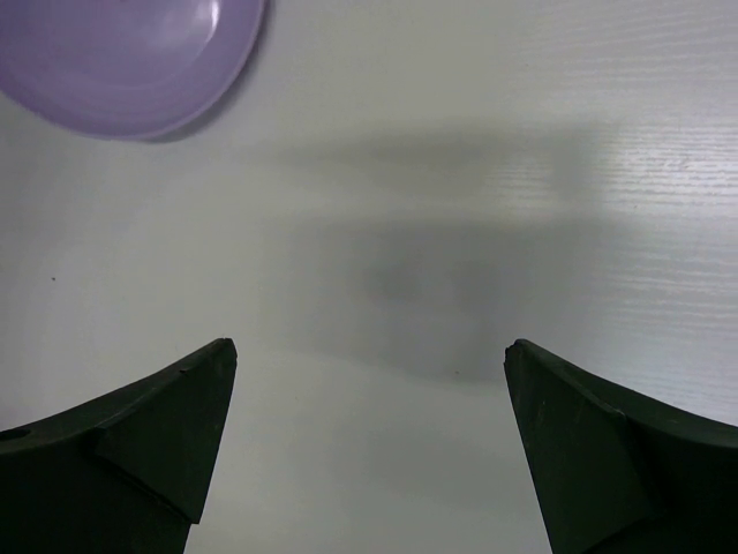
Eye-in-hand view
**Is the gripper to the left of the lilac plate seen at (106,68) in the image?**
No

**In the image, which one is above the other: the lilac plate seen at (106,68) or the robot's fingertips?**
The lilac plate seen at (106,68)

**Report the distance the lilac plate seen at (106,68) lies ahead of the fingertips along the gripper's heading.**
~23.3 cm

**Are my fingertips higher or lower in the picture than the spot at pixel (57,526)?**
Higher

